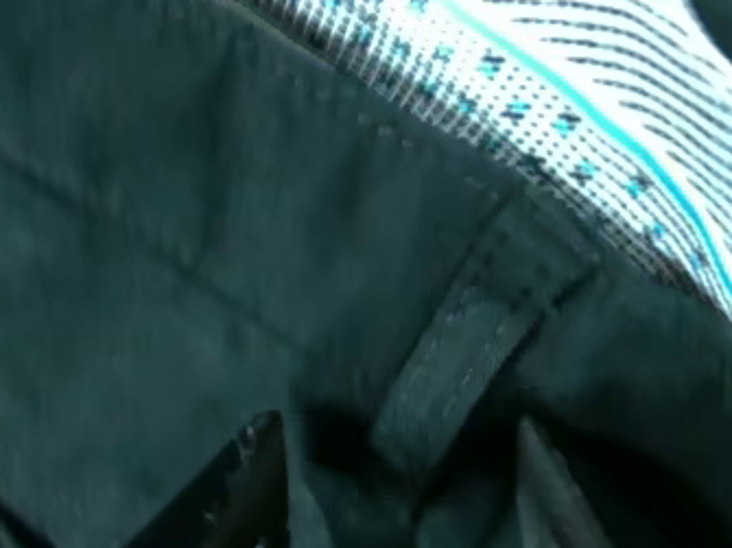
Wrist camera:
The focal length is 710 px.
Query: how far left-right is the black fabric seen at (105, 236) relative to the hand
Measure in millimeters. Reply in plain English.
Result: The left-right offset of the black fabric seen at (105, 236) with respect to the end effector is 55mm left.
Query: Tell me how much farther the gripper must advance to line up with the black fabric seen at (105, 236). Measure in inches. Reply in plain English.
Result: The along-axis distance from the fingertips to the black fabric seen at (105, 236) works out to 1.4in.
